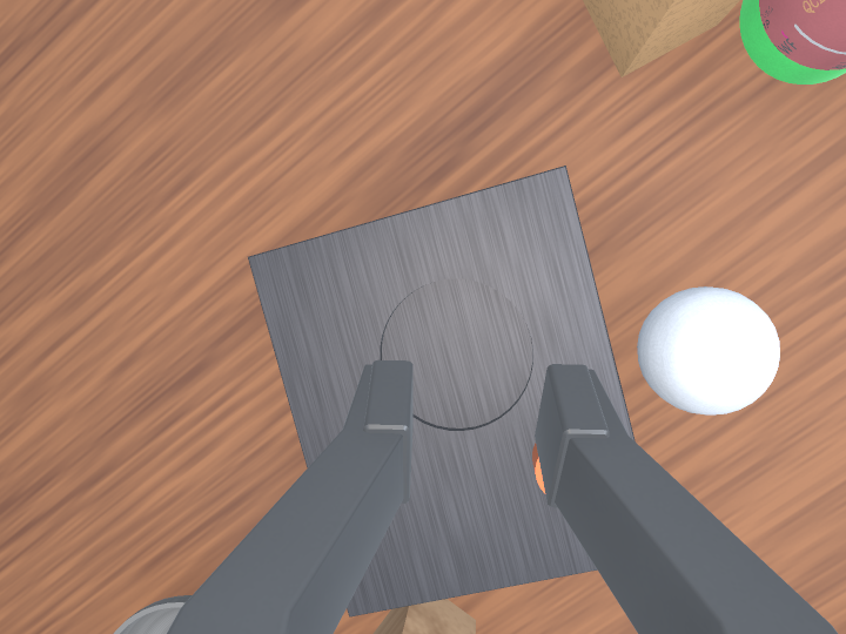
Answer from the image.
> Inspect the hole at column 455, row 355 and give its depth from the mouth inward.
3 millimeters.
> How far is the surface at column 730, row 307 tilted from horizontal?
48 deg.
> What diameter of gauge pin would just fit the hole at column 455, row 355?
52 millimeters.
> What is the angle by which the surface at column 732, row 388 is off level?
24 deg.
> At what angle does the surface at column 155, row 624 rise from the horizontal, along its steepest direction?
34 deg.
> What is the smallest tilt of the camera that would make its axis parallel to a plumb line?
8 deg.
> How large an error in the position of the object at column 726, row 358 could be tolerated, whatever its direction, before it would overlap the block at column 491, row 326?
9 millimeters.
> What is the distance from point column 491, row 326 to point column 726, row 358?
72 millimeters.
